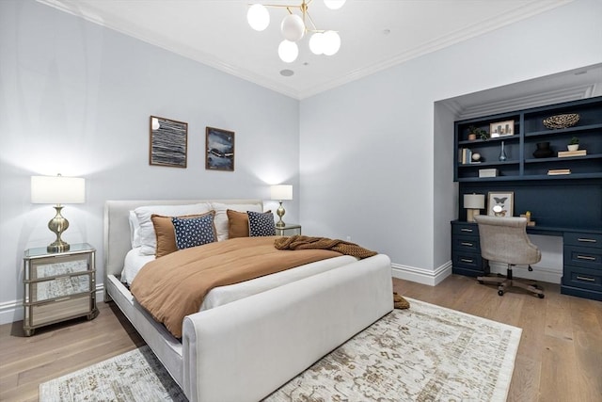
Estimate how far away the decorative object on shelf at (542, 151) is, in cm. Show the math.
Edge pixels: (533, 153), (554, 153)
Real span ~ 26.9 cm
Apparent span = 554 - 533 = 21 px
Focal length ~ 270 px
Depth = focal length * real span / apparent span = 270 * 26.9 / 21 = 345.9 cm
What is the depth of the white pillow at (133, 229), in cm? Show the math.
Edge pixels: (132, 210), (136, 247)
Real span ~ 39.6 cm
Apparent span = sqrt((136 - 132)**2 + (247 - 210)**2) = 37 px
Depth = focal length * real span / apparent span = 270 * 39.6 / 37 = 289.0 cm
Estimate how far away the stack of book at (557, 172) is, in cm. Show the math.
Edge pixels: (547, 172), (571, 171)
Real span ~ 29.0 cm
Apparent span = sqrt((571 - 547)**2 + (172 - 171)**2) = 24 px
Depth = focal length * real span / apparent span = 270 * 29.0 / 24 = 326.2 cm
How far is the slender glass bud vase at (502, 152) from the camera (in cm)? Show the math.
Edge pixels: (504, 141), (501, 161)
Real span ~ 27.8 cm
Apparent span = sqrt((504 - 501)**2 + (161 - 141)**2) = 20 px
Depth = focal length * real span / apparent span = 270 * 27.8 / 20 = 375.3 cm
